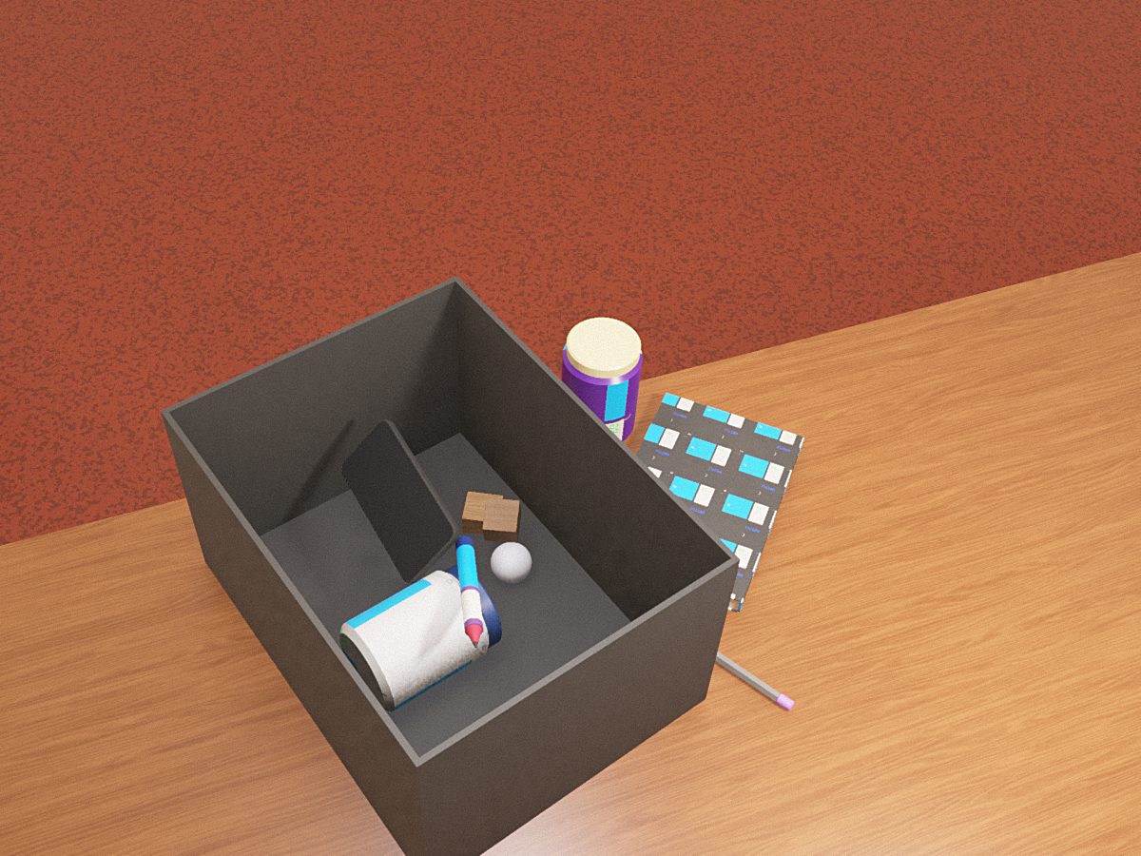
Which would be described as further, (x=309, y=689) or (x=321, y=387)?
(x=321, y=387)

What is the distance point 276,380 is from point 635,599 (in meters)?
0.383

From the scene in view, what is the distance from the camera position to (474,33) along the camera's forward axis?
300.4cm

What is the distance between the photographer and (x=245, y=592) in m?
1.121

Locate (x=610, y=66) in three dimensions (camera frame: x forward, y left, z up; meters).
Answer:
(2.939, -0.094, 0.839)

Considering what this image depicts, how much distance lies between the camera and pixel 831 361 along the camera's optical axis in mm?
1456

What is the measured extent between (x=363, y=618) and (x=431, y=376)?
0.273m

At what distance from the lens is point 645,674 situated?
1026 mm

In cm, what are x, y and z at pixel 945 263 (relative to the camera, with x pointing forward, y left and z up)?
(252.9, -74.9, 32.7)

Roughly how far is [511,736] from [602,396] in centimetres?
44.2

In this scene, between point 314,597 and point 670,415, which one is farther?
point 670,415

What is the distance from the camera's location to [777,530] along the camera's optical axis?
1292mm

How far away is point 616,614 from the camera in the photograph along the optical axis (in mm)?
1213

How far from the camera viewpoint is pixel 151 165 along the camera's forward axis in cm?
262.3

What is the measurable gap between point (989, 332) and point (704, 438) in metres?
0.407

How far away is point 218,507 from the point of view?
1.048 metres
